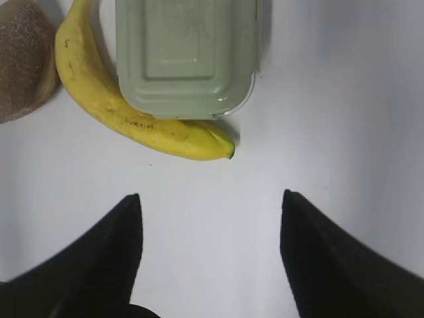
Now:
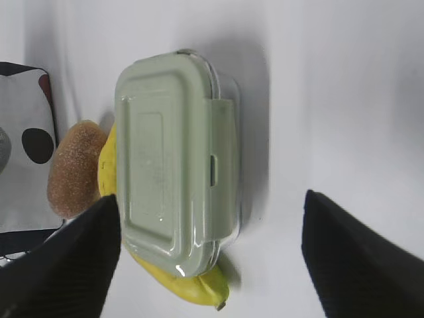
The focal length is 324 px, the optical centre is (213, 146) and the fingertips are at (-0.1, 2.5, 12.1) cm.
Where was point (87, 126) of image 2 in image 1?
[31, 2]
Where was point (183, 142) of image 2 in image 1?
out of view
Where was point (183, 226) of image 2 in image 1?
[228, 61]
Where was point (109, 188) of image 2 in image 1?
[79, 67]
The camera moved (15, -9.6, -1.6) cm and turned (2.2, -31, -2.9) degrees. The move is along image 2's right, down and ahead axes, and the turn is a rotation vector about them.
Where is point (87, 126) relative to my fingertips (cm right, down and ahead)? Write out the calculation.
In image 1: (31, 2)
Lens distortion: small
Without the rotation = (31, 2) rotated by (-2.2, 31, 2.9) degrees = (229, 30)
Shift in x = 229 - 87 = 142 px
Pixels from centre = 229 - 213 = 16 px
Depth = (focal length * move right - pixels from centre * move ahead) / shift = (324 * 15 - 16 * (-1.6)) / 142 = (4860 - (-25.6)) / 142 = 4885.6 / 142 = 34.4 cm
Right of the camera ~ -13.2 cm
Down from the camera ~ -2.1 cm
From the fingertips = (right, down, depth) - fingertips = (-13.2, -2.1, 34.4) - (-0.1, 2.5, 12.1) = (-13.1, -4.6, 22.3) cm
Would the fingertips close on that exact spot? no
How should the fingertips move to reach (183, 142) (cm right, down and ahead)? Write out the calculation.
In image 1: out of view, so can't triangulate
Depth ~ 19.7 cm
Right of the camera = (x - centre x) * depth / focal length = (183 - 213) * 19.7 / 324 = -1.8 cm
Down from the camera = (y - centre y) * depth / focal length = (142 - 146) * 19.7 / 324 = -0.2 cm
From the fingertips = (right, down, depth) - fingertips = (-1.8, -0.2, 19.7) - (-0.1, 2.5, 12.1) = (-1.7, -2.7, 7.6) cm
Would the fingertips close on that exact spot? no
